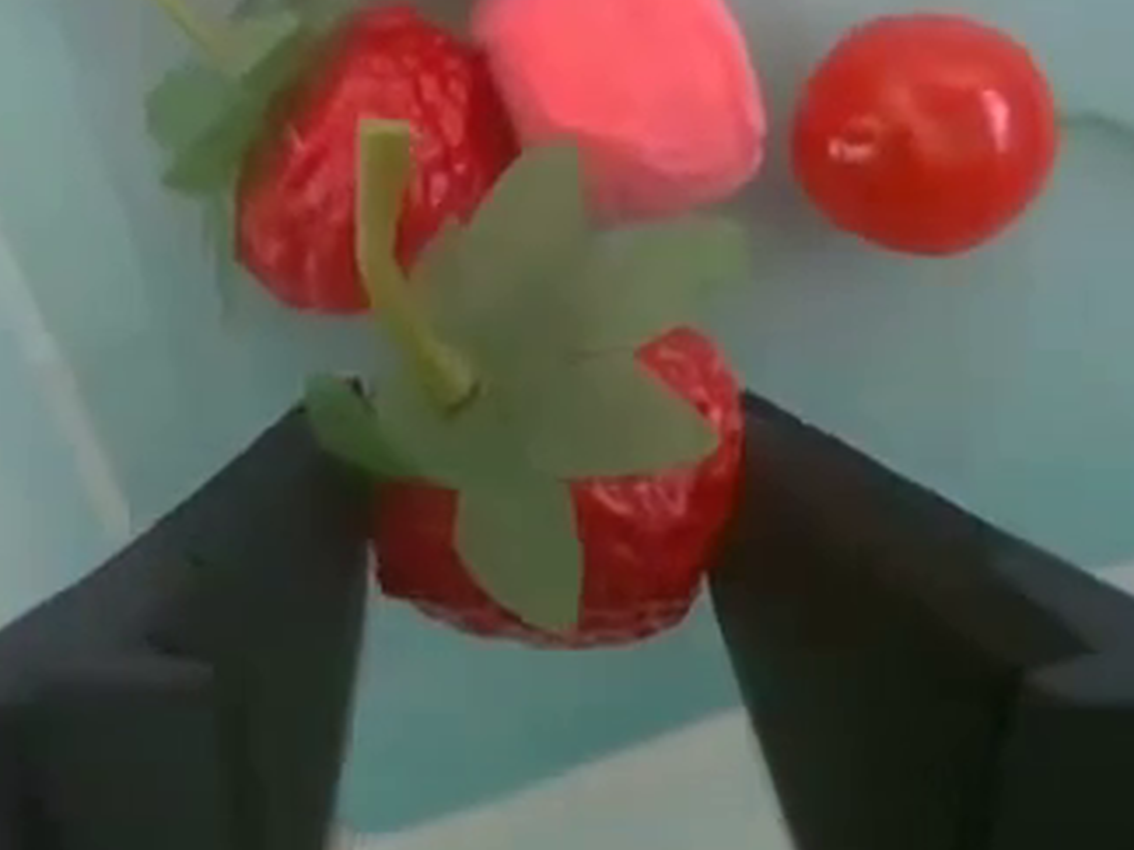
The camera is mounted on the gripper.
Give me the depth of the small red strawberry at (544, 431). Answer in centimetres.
Approximately 8.7 cm
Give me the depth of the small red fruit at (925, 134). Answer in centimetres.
Approximately 11.6 cm
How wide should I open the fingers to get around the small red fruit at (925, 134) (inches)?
Approximately 1.0 in
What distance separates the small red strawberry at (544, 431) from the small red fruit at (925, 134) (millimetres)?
Approximately 58 mm
